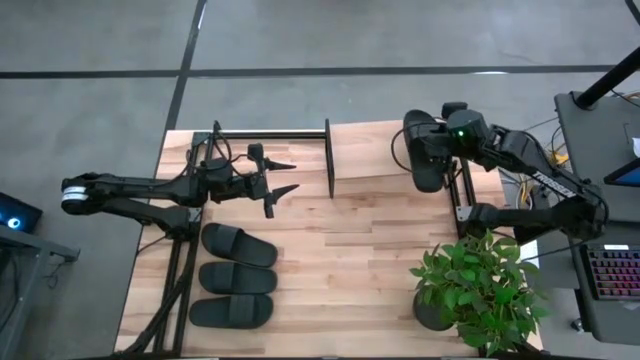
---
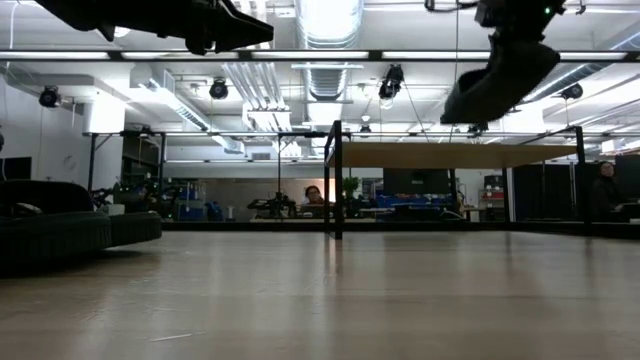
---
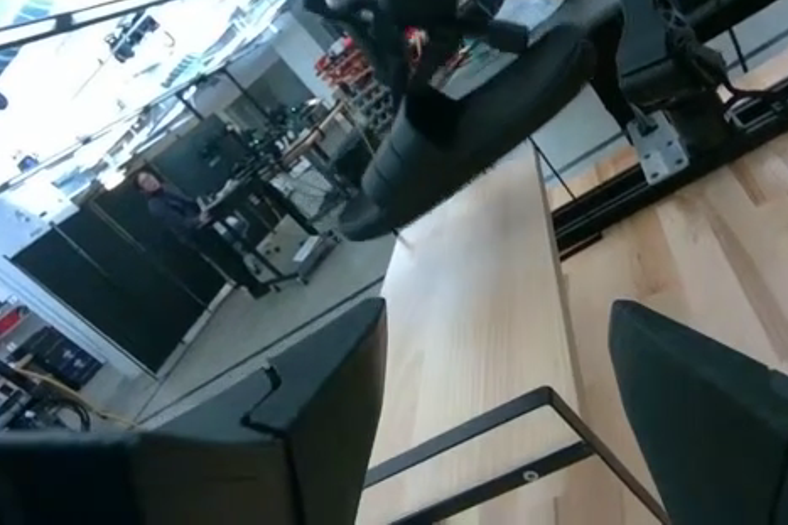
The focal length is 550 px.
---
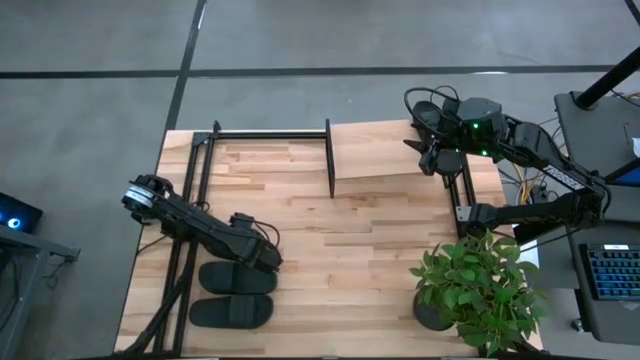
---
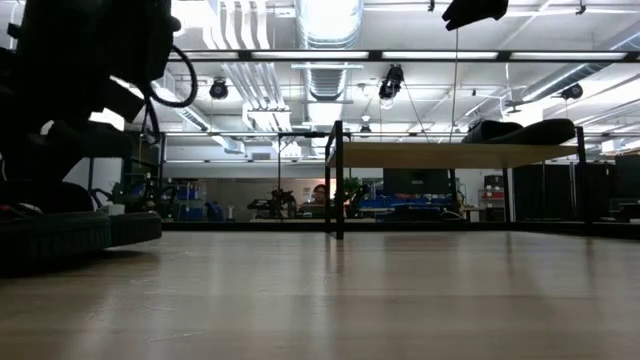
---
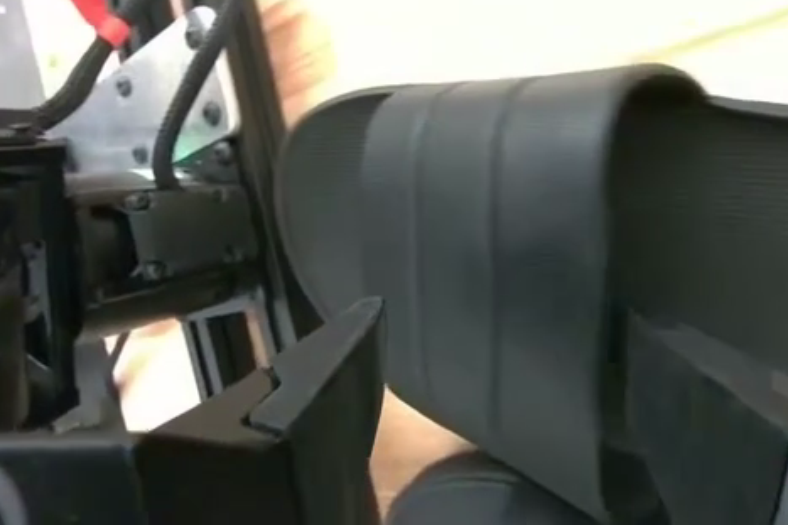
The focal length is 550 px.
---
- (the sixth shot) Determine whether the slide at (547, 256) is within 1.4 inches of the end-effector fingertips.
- yes
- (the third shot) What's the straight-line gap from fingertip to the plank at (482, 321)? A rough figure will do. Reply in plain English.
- approx 11 inches
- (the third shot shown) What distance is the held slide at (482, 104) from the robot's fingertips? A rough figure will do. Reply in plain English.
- Roughly 13 inches.
